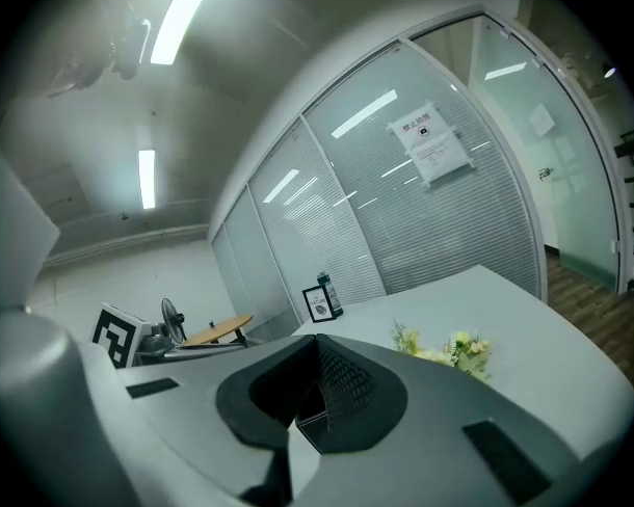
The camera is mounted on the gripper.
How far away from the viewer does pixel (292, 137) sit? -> Looks like 4.4 feet.
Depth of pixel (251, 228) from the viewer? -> Close to 6.7 feet.
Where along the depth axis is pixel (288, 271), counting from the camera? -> Looks like 5.7 feet.
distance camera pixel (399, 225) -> Roughly 3.1 feet from the viewpoint.
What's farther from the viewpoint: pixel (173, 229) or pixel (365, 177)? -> My answer is pixel (173, 229).
